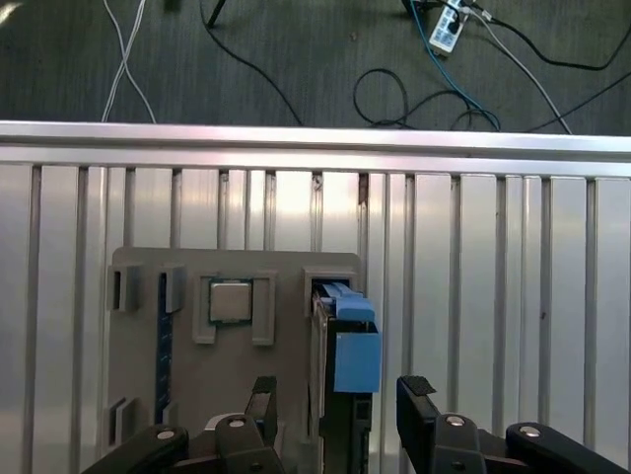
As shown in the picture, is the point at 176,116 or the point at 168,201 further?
the point at 176,116

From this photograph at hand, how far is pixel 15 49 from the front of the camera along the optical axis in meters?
1.18

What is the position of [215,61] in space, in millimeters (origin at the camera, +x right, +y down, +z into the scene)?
(-298, -547, 1186)

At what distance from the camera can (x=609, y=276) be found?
0.34 metres

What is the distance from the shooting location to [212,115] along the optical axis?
1.18 metres

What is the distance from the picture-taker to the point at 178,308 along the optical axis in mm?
313

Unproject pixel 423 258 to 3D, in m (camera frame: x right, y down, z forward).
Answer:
(0.095, 0.014, 0.337)

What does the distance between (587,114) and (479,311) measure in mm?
1219

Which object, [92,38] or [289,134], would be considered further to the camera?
[92,38]

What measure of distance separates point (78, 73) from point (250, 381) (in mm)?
1256

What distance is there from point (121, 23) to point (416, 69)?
3.002 feet

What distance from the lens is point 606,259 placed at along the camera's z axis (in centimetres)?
33.9

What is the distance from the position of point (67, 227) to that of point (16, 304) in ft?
0.26

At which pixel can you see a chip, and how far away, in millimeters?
(232, 302), 314 millimeters

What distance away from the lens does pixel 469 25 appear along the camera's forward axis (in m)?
1.20

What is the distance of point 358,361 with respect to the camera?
0.17 metres

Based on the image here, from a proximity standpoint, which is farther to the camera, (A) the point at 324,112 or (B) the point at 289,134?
(A) the point at 324,112

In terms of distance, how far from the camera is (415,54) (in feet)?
3.91
